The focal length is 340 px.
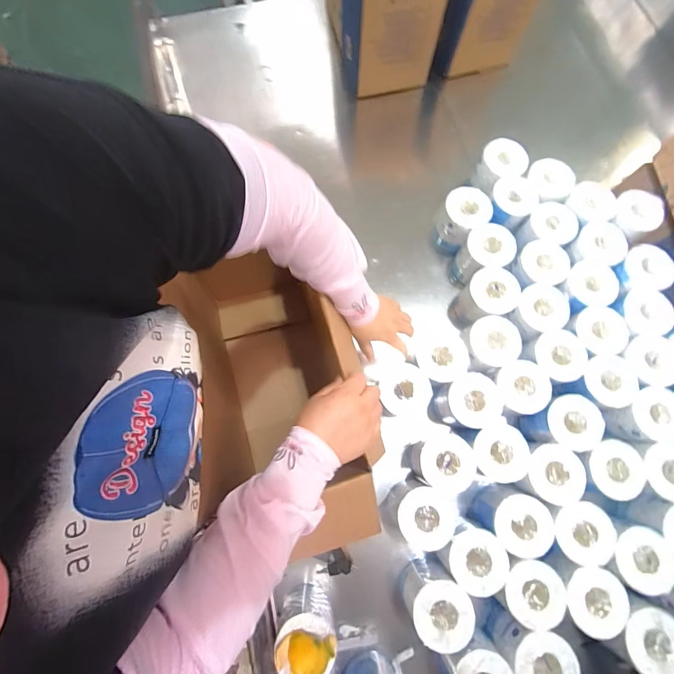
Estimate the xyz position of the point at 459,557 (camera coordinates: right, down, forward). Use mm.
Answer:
(210, 378, 578)

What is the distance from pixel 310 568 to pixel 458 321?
2.054ft

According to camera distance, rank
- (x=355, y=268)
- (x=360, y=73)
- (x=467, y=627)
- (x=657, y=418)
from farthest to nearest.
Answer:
1. (x=360, y=73)
2. (x=657, y=418)
3. (x=467, y=627)
4. (x=355, y=268)

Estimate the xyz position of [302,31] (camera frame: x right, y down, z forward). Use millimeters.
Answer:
(-107, -963, 1059)

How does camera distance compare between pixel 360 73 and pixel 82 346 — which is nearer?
pixel 82 346

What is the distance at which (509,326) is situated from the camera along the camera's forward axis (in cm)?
67.9

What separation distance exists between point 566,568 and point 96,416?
73.8cm

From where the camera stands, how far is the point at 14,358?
14.2 centimetres

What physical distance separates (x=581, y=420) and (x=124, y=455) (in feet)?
2.375

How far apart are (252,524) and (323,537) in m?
0.133

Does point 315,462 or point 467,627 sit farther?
point 467,627

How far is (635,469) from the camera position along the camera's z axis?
60.5cm

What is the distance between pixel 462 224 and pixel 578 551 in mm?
656

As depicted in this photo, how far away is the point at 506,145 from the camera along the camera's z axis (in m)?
0.799

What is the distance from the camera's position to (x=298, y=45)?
1.056 meters

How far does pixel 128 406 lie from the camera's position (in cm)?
21.1

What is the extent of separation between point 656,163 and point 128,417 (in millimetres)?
1313

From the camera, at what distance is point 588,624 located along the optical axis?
21.64 inches

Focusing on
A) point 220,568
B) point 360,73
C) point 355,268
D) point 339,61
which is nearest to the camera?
point 220,568

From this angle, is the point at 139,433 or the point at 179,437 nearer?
the point at 139,433

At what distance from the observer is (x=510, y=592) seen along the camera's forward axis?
56.3 centimetres

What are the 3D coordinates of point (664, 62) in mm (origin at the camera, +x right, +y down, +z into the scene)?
(1026, -860, 1053)

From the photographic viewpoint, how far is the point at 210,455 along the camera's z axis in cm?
61.5
